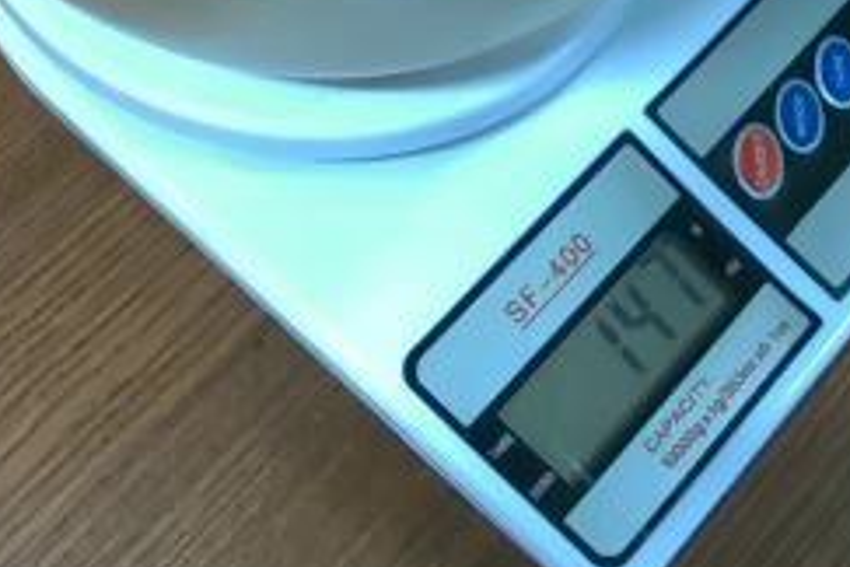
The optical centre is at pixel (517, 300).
Give the display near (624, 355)'s coordinates in the camera frame, in m, with axes x right, y down, z forward.
(0.021, 0.011, 0.220)

